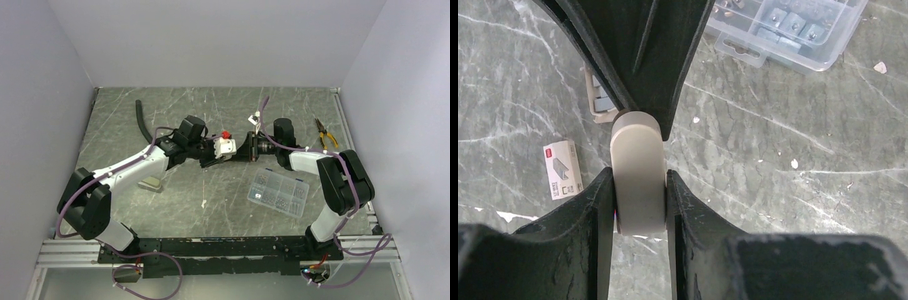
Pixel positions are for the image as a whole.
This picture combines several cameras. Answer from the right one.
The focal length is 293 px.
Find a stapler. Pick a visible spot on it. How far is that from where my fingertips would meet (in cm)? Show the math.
Where the fingertips would meet: at (643, 173), depth ≈ 14.9 cm
Stapler: at (638, 171), depth ≈ 12.2 cm
Forward = object depth − fingertip depth = 12.2 − 14.9 = -2.7 cm
Right of the fingertips ≈ -0.1 cm
Down from the fingertips ≈ -0.4 cm
Straight-line distance = √(forward² + right² + down²) = √((-2.7)² + (-0.1)² + (-0.4)²) = 2.7 cm
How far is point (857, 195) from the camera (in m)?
0.243
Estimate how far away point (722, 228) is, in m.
0.076
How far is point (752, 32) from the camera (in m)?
0.240
